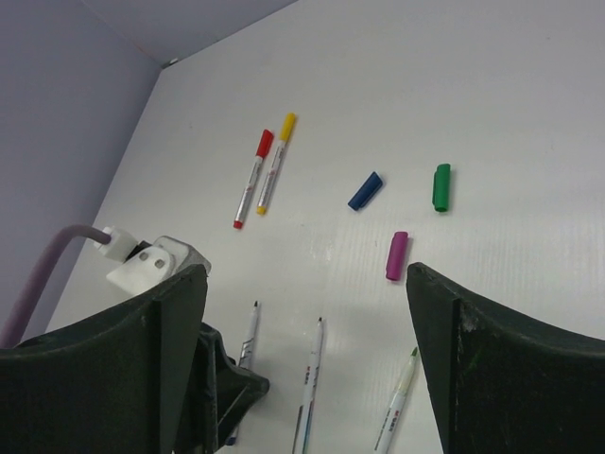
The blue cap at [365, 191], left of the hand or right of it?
Right, judging by the image.
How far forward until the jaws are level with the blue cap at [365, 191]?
Something like 6.9 inches.
